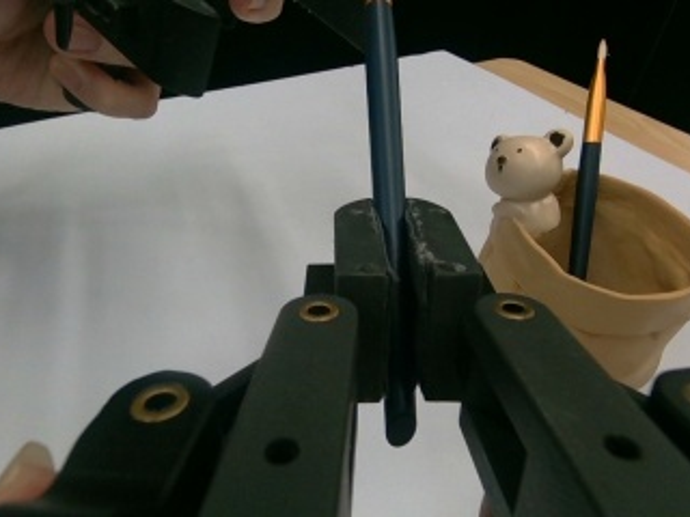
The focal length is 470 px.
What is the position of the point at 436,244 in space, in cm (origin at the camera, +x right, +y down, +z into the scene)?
(1.7, -0.3, 8.9)

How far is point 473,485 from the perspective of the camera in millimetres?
174

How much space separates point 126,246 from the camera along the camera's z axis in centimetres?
29.3

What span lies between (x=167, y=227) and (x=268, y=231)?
0.219ft

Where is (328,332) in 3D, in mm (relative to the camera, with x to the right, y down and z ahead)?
(-2, 11, 70)

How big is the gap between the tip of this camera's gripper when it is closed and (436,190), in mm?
227

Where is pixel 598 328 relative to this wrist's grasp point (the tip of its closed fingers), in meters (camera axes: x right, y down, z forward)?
(0.071, 0.017, 0.039)

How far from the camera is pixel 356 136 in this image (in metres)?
0.393

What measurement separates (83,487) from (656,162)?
407mm

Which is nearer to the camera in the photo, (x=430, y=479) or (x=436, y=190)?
(x=430, y=479)

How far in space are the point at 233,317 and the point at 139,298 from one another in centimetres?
5.7

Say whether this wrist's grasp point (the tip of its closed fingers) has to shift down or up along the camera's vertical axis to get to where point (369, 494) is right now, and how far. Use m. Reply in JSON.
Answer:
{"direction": "down", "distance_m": 0.082}

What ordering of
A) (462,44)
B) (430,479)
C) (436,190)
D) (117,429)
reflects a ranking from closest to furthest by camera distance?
1. (117,429)
2. (430,479)
3. (436,190)
4. (462,44)

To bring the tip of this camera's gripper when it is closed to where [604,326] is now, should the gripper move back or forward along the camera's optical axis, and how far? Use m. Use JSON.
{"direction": "forward", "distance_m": 0.038}

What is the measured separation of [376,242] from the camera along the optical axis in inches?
3.54

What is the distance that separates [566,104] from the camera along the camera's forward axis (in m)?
0.471

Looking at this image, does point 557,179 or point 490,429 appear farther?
point 557,179

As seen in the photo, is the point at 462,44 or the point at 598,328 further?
the point at 462,44

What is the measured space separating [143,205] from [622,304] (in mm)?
294

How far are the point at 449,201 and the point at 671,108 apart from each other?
132.3cm

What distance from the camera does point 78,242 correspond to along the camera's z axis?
0.979ft

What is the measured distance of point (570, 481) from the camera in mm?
45

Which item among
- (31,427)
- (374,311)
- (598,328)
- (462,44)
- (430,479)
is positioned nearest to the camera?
(374,311)

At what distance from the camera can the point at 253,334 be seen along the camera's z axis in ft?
0.771

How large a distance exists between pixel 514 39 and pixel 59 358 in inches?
57.42

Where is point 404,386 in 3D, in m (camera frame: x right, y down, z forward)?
(0.012, 0.025, 0.093)

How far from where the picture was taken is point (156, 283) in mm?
267
